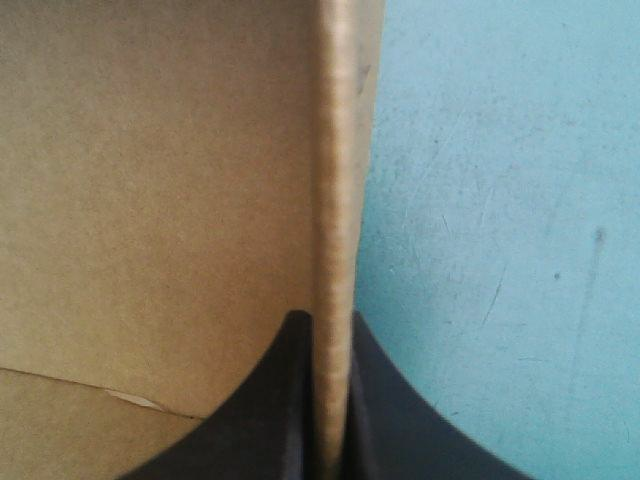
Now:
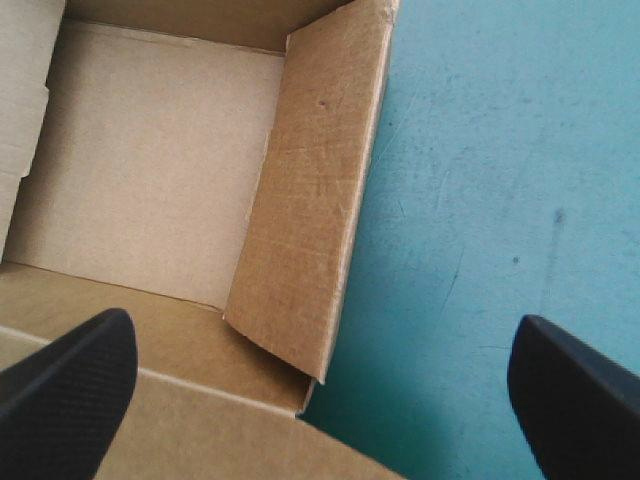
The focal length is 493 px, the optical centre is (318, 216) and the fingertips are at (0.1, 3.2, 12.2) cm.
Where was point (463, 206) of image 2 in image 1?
[506, 222]
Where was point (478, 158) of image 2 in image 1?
[522, 177]
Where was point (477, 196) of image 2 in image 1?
[520, 213]
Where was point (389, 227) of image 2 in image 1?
[433, 241]
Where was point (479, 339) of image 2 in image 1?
[519, 352]
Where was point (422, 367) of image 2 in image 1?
[463, 378]
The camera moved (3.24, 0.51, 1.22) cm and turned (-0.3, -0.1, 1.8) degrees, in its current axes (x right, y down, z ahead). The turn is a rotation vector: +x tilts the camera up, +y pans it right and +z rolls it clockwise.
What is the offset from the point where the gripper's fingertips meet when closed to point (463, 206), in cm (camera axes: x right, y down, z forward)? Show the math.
Same point in image 1: (506, 222)
Lens distortion: small
With the camera's turn undone = (506, 222) rotated by (0.3, 0.1, -1.8) degrees = (507, 213)
Shift in x = 507 - 463 = 44 px
Pixels from centre = 507 - 318 = 189 px
Depth = (focal length × move right - pixels from centre × move ahead) / shift = (493 × 3.24 - 189 × 1.22) / 44 = (1597.32 - 230.58) / 44 = 1366.74 / 44 = 31.1 cm
Right of the camera = (x - centre x) × depth / focal length = (463 - 318) × 31.1 / 493 = 9.1 cm
Down from the camera = (y - centre y) × depth / focal length = (206 - 216) × 31.1 / 493 = -0.6 cm
From the fingertips = (right, down, depth) - fingertips = (9.1, -0.6, 31.1) - (0.1, 3.2, 12.2) = (9.0, -3.8, 18.9) cm
If I closed now, would that point be between the fingertips? no
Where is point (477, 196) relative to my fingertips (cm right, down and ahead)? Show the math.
Same point in image 1: (520, 213)
Lens distortion: small
With the camera's turn undone = (520, 213) rotated by (0.3, 0.1, -1.8) degrees = (521, 204)
Shift in x = 521 - 477 = 44 px
Pixels from centre = 521 - 318 = 203 px
Depth = (focal length × move right - pixels from centre × move ahead) / shift = (493 × 3.24 - 203 × 1.22) / 44 = (1597.32 - 247.66) / 44 = 1349.66 / 44 = 30.7 cm
Right of the camera = (x - centre x) × depth / focal length = (477 - 318) × 30.7 / 493 = 9.9 cm
Down from the camera = (y - centre y) × depth / focal length = (196 - 216) × 30.7 / 493 = -1.2 cm
From the fingertips = (right, down, depth) - fingertips = (9.9, -1.2, 30.7) - (0.1, 3.2, 12.2) = (9.8, -4.4, 18.5) cm
If I closed now, would that point be between the fingertips? no
